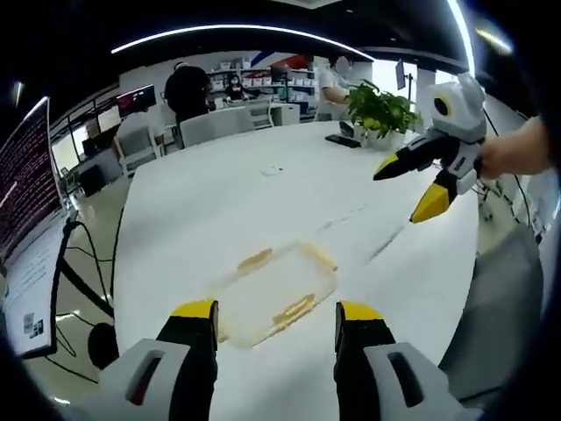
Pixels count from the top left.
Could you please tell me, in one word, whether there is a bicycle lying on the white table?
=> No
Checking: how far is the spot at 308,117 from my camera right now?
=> Approx. 4464mm.
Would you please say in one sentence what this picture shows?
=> It shows a white table in an office, seen from a gripper with yellow-tipped jaws, with a second similar gripper held in someone's hand on the right.
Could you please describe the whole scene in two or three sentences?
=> A wide fisheye view looks across a large white table in an office, with two yellow-tipped gripper jaws at the bottom edge and another yellow-tipped gripper held by a hand on the right. A clear, flat, rectangular object with tan strips lies on the table, and a leafy green plant stands near its far right side. In the background there are people, chairs and shelves under bright strip lights.
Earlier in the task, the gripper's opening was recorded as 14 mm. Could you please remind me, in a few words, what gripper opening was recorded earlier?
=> It was 14 mm.
